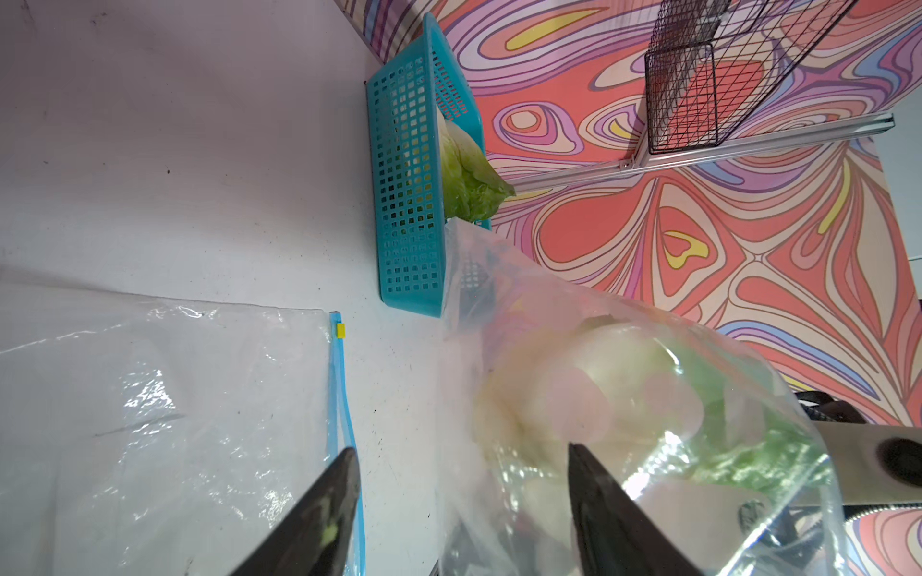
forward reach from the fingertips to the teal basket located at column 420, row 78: 370 millimeters
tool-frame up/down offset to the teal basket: up: 117 millimeters
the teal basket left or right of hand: left
